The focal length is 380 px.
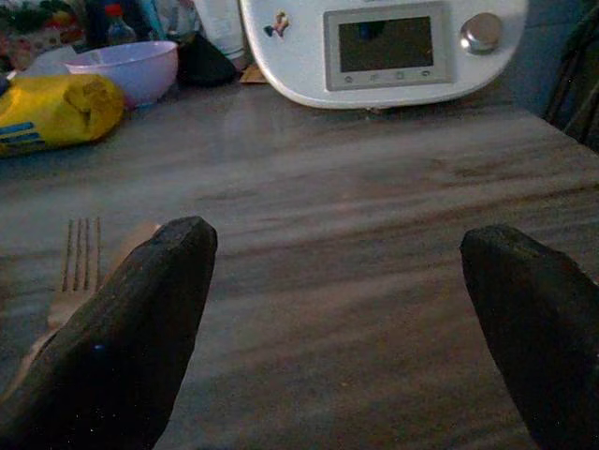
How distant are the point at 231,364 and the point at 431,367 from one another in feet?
0.251

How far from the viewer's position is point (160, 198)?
26.1cm

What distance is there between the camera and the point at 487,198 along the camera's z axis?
22.4 centimetres

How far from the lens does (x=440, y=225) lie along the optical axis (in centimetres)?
20.8

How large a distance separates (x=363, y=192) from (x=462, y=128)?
123mm

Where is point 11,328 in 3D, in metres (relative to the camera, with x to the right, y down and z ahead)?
(-0.134, 0.052, 0.176)

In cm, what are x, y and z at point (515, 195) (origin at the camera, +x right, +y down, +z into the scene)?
(12.8, -1.3, 22.4)

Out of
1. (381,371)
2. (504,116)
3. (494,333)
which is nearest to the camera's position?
(494,333)

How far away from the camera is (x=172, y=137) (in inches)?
14.03

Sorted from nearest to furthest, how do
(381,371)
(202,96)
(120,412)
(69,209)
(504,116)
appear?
(120,412)
(381,371)
(69,209)
(504,116)
(202,96)

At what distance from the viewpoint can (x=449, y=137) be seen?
29.5 centimetres

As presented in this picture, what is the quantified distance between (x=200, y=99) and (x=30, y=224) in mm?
253

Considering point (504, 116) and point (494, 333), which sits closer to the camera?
point (494, 333)

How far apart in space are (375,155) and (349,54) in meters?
0.129

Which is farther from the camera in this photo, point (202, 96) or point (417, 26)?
point (202, 96)

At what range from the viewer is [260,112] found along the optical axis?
1.259 ft

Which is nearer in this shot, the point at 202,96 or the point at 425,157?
the point at 425,157

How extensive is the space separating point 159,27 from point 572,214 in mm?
567

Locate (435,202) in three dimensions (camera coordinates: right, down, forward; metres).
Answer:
(0.082, -0.010, 0.226)

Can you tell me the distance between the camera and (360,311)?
6.46 inches

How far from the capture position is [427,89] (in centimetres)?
34.8

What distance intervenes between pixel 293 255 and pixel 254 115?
22.3 cm

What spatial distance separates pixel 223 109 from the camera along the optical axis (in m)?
0.410
